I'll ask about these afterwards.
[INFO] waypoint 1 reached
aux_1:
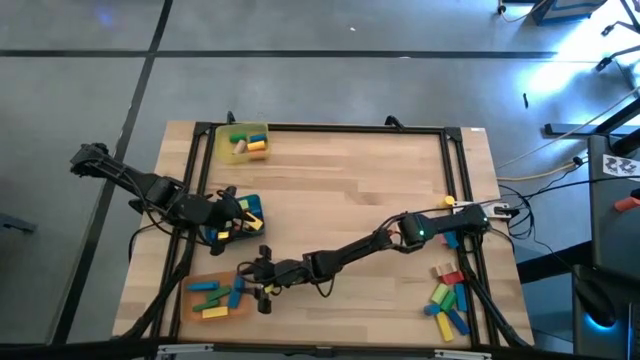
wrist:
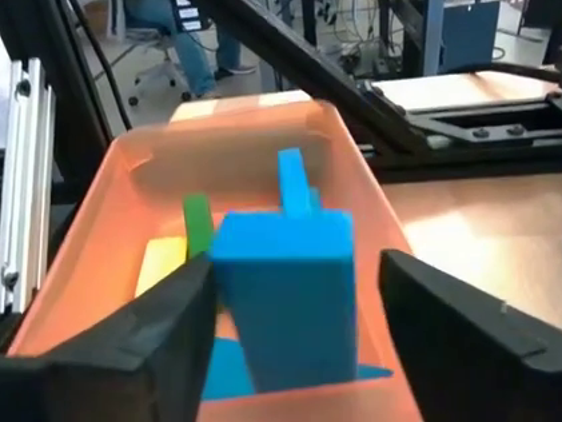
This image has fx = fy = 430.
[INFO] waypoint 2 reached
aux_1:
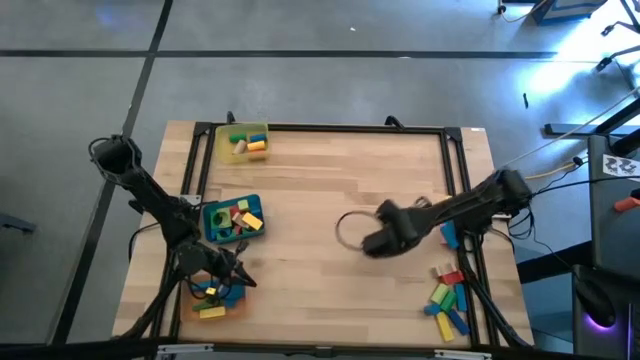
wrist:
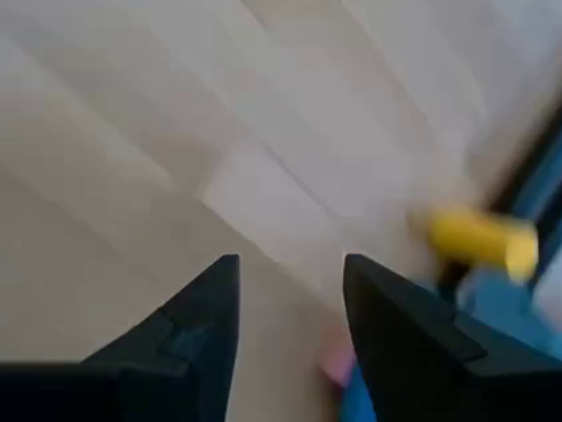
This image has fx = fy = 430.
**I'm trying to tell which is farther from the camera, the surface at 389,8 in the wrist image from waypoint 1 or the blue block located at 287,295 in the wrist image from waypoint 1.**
The surface at 389,8 in the wrist image from waypoint 1.

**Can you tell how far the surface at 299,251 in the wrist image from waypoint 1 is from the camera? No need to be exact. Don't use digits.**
Ninety-five millimetres.

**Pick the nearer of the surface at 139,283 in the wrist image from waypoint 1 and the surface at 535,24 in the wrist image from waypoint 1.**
The surface at 139,283 in the wrist image from waypoint 1.

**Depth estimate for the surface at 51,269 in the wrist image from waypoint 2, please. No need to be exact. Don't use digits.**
Two hundred thirteen millimetres.

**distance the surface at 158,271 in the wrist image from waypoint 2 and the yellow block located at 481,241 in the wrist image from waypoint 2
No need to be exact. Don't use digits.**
Two hundred eight millimetres.

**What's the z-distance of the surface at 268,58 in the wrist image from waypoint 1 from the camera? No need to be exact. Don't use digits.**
Two hundred fifty millimetres.

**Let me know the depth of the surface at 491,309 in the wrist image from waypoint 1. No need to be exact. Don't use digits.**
Seventy-five millimetres.

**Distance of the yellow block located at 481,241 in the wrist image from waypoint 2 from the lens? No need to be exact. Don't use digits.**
Two hundred ninety-two millimetres.

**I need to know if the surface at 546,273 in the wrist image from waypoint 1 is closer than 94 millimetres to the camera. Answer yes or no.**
No.

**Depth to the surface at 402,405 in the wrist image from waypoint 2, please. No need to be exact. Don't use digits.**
Eighty-four millimetres.

